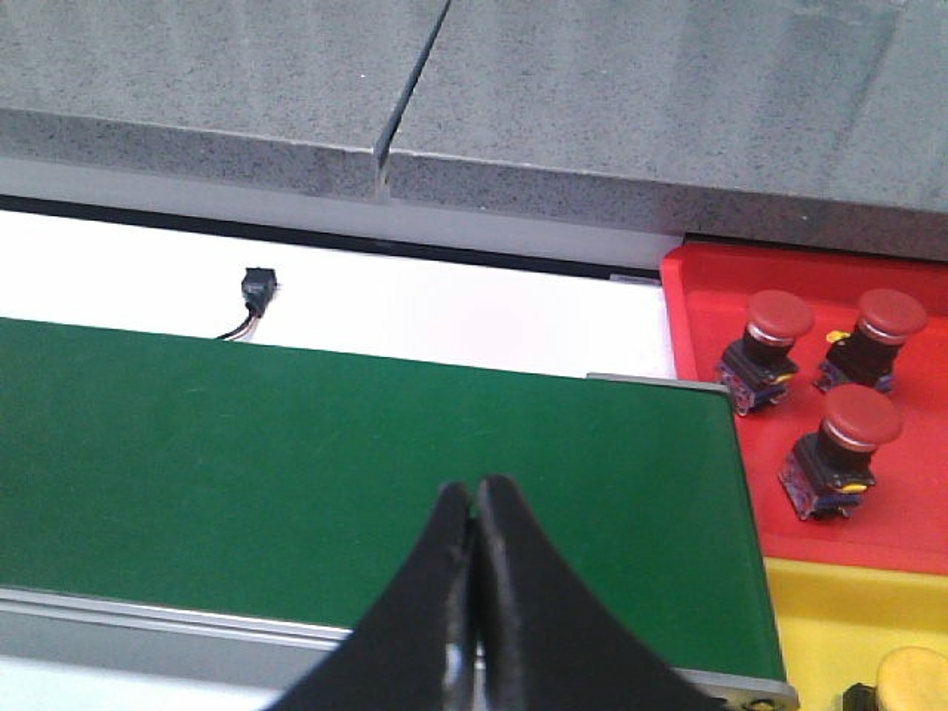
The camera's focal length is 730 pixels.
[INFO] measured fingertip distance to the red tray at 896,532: 382 millimeters
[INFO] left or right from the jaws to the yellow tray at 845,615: right
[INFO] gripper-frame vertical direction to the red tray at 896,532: down
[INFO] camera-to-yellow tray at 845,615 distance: 368 millimeters
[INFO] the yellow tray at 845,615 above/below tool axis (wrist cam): down 188 millimeters
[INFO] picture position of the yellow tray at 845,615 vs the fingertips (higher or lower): lower
